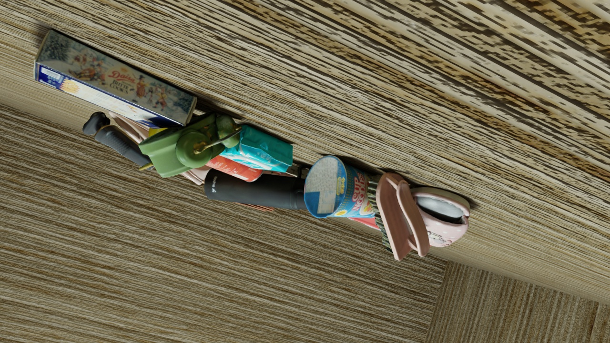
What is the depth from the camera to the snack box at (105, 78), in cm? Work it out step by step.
Edge pixels: (37, 52), (191, 115)
Actual span parallel to the image plane ≈ 22.7 cm
Span in pixels = √((191 - 37)² + (115 - 52)²) = 166 px
Focal length ≈ 440 px
Distance = focal length × actual span / span in pixels = 440 × 22.7 / 166 = 60.2 cm
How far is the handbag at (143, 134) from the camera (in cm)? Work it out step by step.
Edge pixels: (108, 113), (204, 177)
Actual span parallel to the image plane ≈ 24.6 cm
Span in pixels = √((204 - 108)² + (177 - 113)²) = 115 px
Distance = focal length × actual span / span in pixels = 440 × 24.6 / 115 = 94.1 cm
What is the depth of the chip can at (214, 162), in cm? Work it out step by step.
Edge pixels: (148, 131), (258, 177)
Actual span parallel to the image plane ≈ 21.6 cm
Span in pixels = √((258 - 148)² + (177 - 131)²) = 119 px
Distance = focal length × actual span / span in pixels = 440 × 21.6 / 119 = 79.9 cm
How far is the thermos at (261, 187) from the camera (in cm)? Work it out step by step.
Edge pixels: (204, 183), (303, 194)
Actual span parallel to the image plane ≈ 20.3 cm
Span in pixels = √((303 - 204)² + (194 - 183)²) = 100 px
Distance = focal length × actual span / span in pixels = 440 × 20.3 / 100 = 89.3 cm
